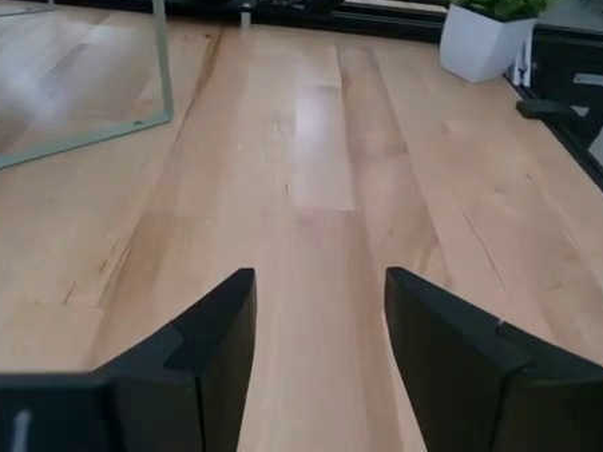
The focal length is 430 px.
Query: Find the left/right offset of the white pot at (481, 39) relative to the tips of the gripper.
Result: 19.0cm right
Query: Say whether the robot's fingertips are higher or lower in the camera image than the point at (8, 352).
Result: higher
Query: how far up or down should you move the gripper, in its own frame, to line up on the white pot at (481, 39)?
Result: 7.4cm up
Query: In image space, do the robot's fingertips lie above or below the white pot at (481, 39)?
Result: below
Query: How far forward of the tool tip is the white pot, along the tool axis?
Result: 37.6cm
